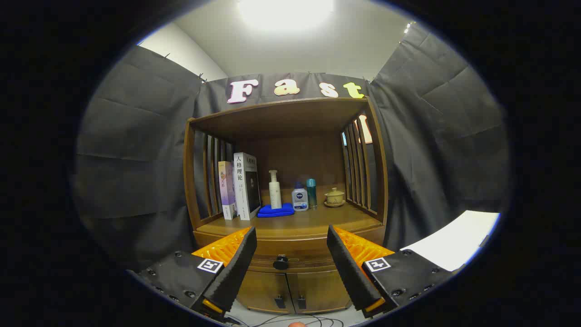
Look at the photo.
(1) How far is the countertop at pixel column 317, row 222 from where the picture was taken (inches)? Number only.
Solution: 16.6
(2) At what distance from the camera does the spot at pixel column 278, row 179 appear (inches)? Number only.
Solution: 27.8
(3) Estimate the camera's range to the spot at pixel column 331, row 125. Use inches. Number only.
Solution: 22.9
(4) Please report the distance between the lens and the spot at pixel column 242, row 136. Use inches. Number only.
Solution: 23.9
(5) Between the spot at pixel column 381, row 148 and the spot at pixel column 246, row 110, how much farther out is the latter (inches)? Number only.
Solution: 2.3
(6) distance from the countertop at pixel column 317, row 222 to the spot at pixel column 246, row 110 (inches)? Number only.
Solution: 17.2
(7) Give me the range from the camera to the spot at pixel column 236, row 95. Use inches. Number only.
Solution: 49.6
